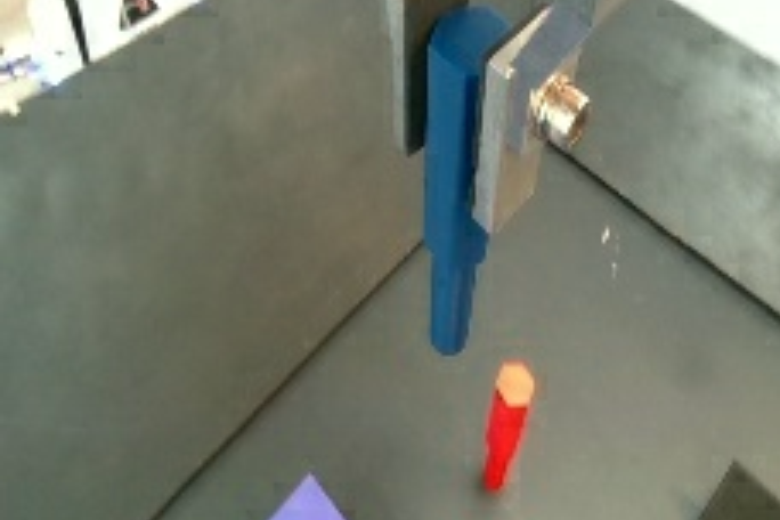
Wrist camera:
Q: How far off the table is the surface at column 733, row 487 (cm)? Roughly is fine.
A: 3 cm
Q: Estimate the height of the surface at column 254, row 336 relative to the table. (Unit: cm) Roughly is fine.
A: 3 cm
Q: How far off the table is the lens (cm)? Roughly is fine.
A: 37 cm
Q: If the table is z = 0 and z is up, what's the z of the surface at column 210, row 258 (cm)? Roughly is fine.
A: 7 cm
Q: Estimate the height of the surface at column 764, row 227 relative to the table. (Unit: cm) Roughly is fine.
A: 4 cm
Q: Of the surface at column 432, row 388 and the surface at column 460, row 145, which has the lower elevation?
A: The surface at column 432, row 388
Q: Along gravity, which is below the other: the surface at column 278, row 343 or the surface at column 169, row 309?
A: The surface at column 278, row 343
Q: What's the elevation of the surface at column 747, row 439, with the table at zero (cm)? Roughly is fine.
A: 0 cm
